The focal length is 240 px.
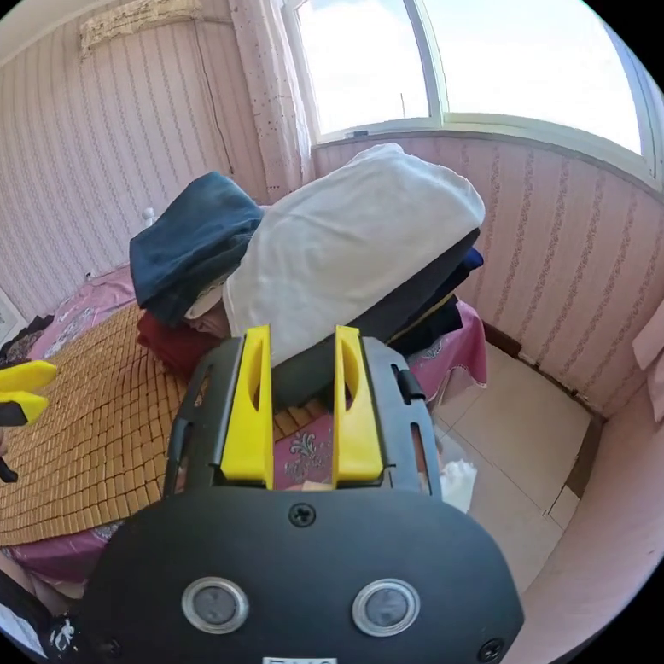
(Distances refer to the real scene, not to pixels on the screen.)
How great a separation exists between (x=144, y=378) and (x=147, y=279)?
0.807 feet

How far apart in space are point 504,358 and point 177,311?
4.429 ft

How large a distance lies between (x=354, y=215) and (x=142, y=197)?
82.08 inches

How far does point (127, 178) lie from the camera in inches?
47.19

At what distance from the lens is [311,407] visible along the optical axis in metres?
0.368

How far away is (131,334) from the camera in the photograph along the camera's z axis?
59.7 centimetres

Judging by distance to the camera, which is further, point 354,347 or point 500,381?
point 500,381

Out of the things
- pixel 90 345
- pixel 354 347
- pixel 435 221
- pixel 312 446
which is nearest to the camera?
pixel 354 347

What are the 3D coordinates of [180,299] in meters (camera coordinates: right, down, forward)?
(-0.270, -0.058, 0.373)

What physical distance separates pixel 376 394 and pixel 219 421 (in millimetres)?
53

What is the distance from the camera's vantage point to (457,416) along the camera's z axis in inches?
34.77

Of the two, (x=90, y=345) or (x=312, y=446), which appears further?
(x=90, y=345)

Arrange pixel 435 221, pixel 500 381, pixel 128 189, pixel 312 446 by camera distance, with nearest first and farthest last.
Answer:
pixel 435 221
pixel 312 446
pixel 500 381
pixel 128 189

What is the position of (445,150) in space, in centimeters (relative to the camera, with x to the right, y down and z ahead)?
(51.1, -76.2, 79.8)

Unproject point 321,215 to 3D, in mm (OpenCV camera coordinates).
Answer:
(-11, -151, 292)

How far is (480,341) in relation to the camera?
0.568 m

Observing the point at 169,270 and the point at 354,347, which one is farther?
the point at 169,270

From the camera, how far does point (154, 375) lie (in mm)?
450

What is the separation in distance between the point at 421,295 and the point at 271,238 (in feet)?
0.673

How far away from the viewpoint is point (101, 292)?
3.307 feet

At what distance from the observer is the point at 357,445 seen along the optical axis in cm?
6.6

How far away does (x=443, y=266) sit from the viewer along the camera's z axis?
10.34 inches

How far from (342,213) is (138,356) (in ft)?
2.011
